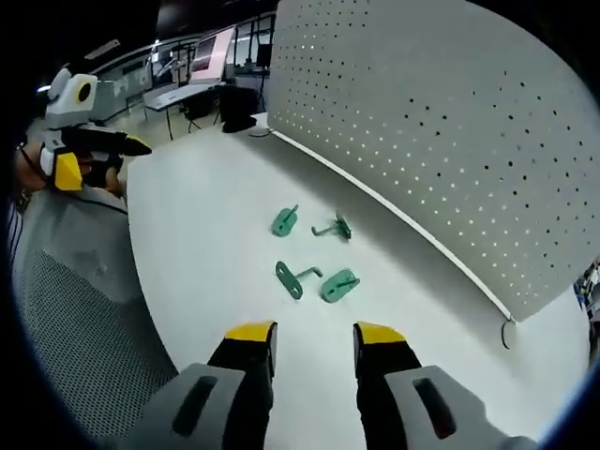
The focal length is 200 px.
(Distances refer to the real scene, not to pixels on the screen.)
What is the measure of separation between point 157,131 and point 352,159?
147.35 inches

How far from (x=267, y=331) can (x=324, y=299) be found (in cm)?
12.1

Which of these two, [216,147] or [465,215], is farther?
[216,147]

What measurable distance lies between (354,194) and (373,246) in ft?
0.35

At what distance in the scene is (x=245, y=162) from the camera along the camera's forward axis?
14.13 inches

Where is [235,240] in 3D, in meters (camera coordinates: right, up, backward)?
(-0.096, -0.013, -0.238)

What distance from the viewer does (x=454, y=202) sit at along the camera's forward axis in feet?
0.73

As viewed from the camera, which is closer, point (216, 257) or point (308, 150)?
point (216, 257)

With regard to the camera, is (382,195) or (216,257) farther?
(382,195)

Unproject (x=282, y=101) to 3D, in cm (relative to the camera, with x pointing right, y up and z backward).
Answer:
(-6.6, 29.2, -37.8)

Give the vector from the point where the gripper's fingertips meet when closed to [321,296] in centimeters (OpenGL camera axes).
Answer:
(-0.1, -1.6, -7.7)

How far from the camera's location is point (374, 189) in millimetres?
324

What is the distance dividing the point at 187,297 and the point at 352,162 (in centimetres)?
32.4

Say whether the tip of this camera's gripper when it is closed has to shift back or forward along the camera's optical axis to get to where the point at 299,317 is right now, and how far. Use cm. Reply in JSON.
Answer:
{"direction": "forward", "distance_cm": 5.9}

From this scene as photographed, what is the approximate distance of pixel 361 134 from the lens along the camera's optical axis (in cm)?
28.9

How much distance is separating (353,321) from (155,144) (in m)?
3.23

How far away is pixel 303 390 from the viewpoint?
137 mm

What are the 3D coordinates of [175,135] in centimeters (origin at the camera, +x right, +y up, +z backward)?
(-199.0, 138.9, -215.0)

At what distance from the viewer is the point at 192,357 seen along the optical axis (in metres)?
0.14

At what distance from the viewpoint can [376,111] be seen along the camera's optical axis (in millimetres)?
246

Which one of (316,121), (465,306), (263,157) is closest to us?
(465,306)

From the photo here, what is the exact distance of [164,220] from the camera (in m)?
0.24

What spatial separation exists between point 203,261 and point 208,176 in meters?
0.18

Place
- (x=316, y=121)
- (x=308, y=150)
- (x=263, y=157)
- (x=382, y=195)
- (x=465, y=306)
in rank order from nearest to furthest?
(x=465, y=306) < (x=382, y=195) < (x=316, y=121) < (x=263, y=157) < (x=308, y=150)

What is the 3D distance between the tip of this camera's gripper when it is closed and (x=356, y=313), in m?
0.08

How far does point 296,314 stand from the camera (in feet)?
0.62

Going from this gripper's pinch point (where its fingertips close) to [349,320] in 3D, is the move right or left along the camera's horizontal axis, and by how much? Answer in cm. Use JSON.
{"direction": "right", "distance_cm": 2.8}
